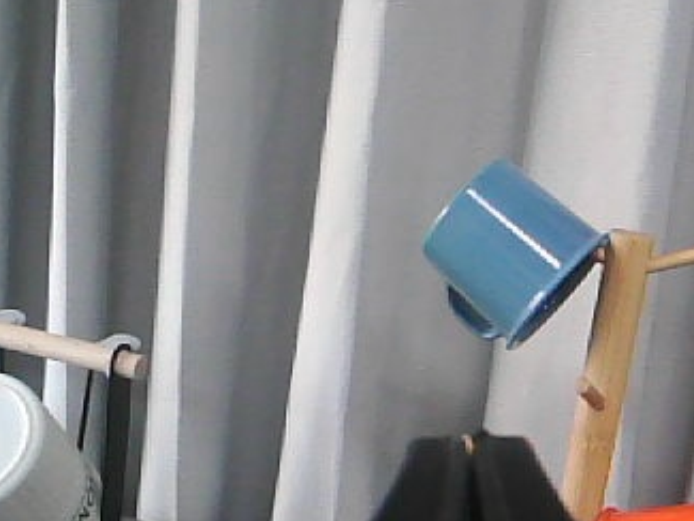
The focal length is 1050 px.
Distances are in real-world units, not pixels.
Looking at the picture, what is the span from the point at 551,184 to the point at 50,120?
1.223 feet

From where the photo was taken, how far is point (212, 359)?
739mm

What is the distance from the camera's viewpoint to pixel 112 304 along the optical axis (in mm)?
800

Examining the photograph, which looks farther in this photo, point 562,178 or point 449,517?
point 562,178

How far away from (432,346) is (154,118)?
0.252 metres

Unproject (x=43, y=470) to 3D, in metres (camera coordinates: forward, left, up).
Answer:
(0.534, 0.146, -0.102)

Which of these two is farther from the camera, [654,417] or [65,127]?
[65,127]

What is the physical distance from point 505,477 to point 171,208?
2.083 ft

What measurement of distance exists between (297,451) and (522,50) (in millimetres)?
302

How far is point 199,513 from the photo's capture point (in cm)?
76.3

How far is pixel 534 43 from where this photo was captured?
2.105ft

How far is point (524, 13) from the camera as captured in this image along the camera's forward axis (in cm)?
64.2

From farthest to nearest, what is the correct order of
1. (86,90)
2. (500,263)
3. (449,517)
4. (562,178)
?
(86,90), (562,178), (500,263), (449,517)

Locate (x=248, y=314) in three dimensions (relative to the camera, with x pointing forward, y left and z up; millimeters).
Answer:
(741, 67, -38)

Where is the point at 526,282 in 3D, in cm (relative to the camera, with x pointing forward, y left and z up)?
(47.6, -8.2, -1.0)

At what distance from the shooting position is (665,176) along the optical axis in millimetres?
585

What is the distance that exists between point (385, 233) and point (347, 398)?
11.0 centimetres

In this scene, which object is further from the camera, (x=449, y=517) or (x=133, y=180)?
(x=133, y=180)

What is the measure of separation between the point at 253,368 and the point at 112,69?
0.748ft

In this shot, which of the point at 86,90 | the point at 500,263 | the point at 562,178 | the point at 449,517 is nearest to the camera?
the point at 449,517

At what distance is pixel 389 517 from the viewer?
0.092 metres

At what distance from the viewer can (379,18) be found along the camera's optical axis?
24.35 inches

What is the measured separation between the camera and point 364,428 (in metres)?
0.694
